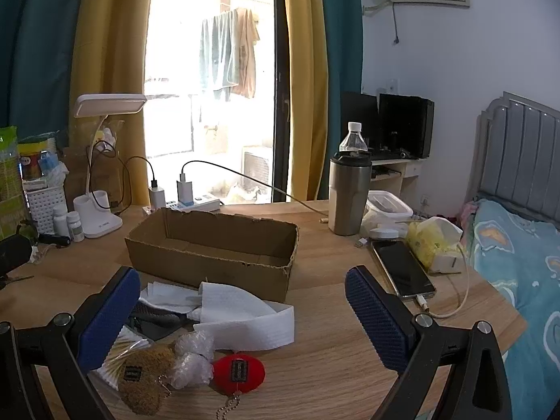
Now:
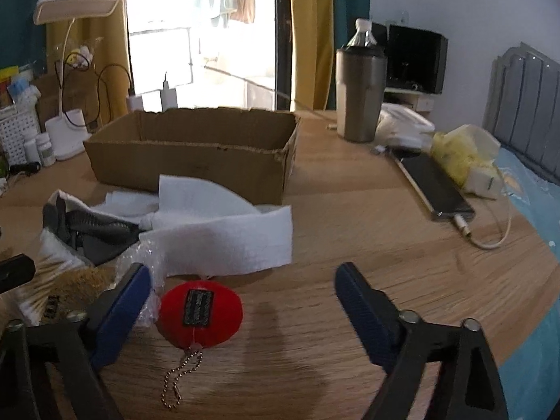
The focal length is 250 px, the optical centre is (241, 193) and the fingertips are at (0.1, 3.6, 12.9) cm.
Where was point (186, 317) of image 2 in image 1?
[232, 376]
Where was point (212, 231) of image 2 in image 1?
[246, 327]
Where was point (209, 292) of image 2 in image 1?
[245, 361]
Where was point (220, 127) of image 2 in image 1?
[235, 232]
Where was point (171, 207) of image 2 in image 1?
[211, 305]
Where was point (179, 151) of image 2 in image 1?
[213, 262]
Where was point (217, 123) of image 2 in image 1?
[233, 228]
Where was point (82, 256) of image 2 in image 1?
[142, 335]
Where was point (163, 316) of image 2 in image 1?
[216, 376]
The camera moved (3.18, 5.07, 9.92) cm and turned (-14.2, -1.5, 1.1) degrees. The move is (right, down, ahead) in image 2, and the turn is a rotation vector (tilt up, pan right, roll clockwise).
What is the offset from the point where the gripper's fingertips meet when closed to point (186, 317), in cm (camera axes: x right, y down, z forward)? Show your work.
In image 1: (232, 376)
Lens distortion: too large to triangulate
Estimated depth ≈ 12.9 cm
Right of the camera ≈ -3.2 cm
Down from the camera ≈ 7.1 cm
From the fingertips = (right, down, depth) − fingertips = (-3.2, 7.1, 12.9) − (0.1, 3.6, 12.9) = (-3.3, 3.5, 0.0) cm
Between the fingers? no
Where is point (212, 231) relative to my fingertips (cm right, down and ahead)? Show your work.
In image 1: (246, 327)
Lens distortion: noticeable, but triangulation still works here
With the camera's turn undone = (246, 327) rotated by (14.2, 1.5, -1.1) degrees = (254, 255)
Parallax in x = 254 − 212 = 42 px
Pixels from centre = 254 − 241 = 13 px
Depth = (focal length × move right − pixels from centre × move ahead) / parallax = (250 × 3.18 − 13 × 9.92) / 42 = (795 − 128.96) / 42 = 666.04 / 42 = 15.9 cm
Right of the camera = (x − centre x) × depth / focal length = (212 − 241) × 15.9 / 250 = -1.8 cm
Down from the camera = (y − centre y) × depth / focal length = (231 − 193) × 15.9 / 250 = 2.4 cm
From the fingertips = (right, down, depth) − fingertips = (-1.8, 2.4, 15.9) − (0.1, 3.6, 12.9) = (-1.9, -1.2, 3.0) cm
Between the fingers? no
